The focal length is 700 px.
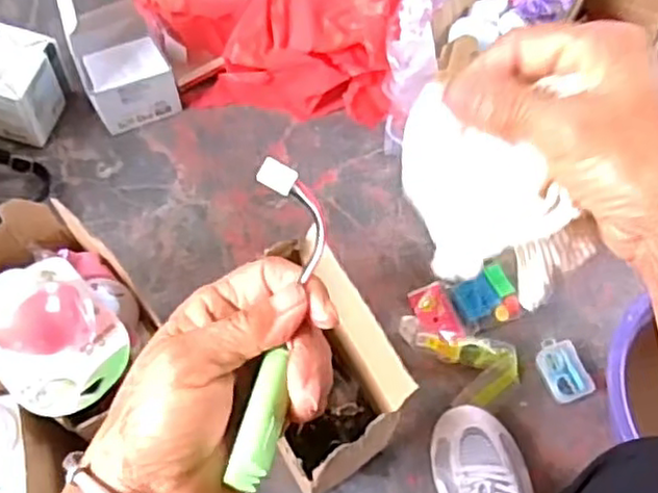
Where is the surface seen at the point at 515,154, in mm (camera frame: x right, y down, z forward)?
(74, -36, 276)

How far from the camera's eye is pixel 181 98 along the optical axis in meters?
0.978

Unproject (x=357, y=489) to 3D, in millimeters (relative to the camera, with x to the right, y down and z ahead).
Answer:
(31, 260, 731)

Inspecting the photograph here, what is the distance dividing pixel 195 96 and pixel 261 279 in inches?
29.20

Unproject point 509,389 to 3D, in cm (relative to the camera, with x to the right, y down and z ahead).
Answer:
(20.9, 16.6, 78.8)

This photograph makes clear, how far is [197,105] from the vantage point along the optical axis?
98.4 cm

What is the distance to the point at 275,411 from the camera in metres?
0.263

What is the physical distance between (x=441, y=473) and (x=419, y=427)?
6.7 cm

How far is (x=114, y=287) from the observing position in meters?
0.660

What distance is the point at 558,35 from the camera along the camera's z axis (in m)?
0.276

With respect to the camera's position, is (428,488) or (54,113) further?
(54,113)

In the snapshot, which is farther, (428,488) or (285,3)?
(285,3)

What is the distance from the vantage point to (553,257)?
284 mm

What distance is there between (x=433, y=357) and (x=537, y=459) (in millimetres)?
162

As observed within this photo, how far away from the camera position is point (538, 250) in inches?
11.07

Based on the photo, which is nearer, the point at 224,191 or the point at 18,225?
the point at 18,225

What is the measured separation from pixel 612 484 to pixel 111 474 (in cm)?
26.4

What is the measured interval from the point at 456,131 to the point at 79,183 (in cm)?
73.5

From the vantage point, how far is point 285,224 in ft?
2.923

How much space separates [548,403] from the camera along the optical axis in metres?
0.775

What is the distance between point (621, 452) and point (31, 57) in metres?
0.811
